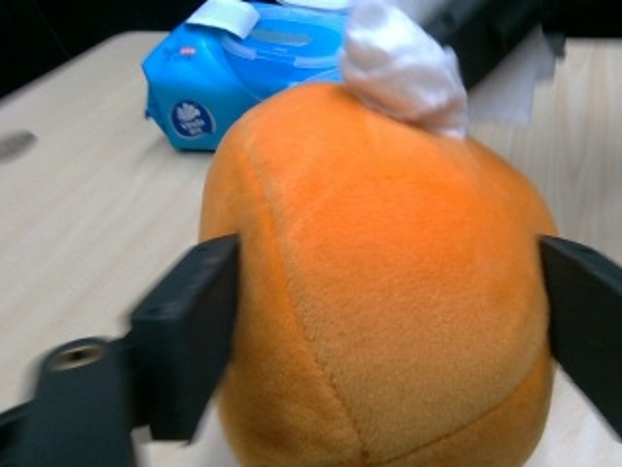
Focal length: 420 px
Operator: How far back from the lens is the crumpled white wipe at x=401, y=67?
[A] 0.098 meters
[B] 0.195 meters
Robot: [A]
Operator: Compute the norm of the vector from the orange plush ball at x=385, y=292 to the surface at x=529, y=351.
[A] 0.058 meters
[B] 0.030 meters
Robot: [B]
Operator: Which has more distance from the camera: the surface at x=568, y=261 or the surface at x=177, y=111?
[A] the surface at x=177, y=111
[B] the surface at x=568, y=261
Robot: [A]
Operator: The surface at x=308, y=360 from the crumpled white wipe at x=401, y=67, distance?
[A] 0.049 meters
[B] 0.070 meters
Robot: [B]
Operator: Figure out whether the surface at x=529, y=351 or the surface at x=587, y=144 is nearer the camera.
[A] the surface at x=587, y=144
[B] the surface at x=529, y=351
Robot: [B]
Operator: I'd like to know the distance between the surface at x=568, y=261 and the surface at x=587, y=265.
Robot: 0.005 meters.
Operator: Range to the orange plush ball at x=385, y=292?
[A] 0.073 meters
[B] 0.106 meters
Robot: [A]
